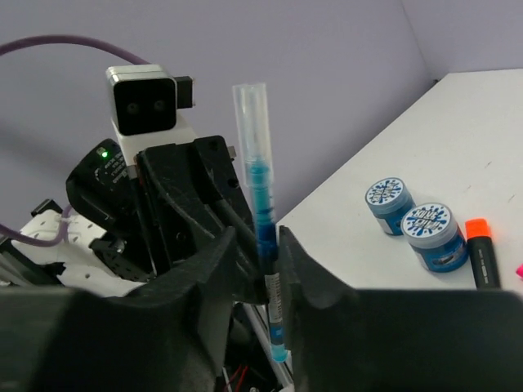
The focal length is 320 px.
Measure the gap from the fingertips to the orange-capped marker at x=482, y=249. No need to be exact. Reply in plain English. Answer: The orange-capped marker at x=482, y=249 lies roughly 368 millimeters from the fingertips.
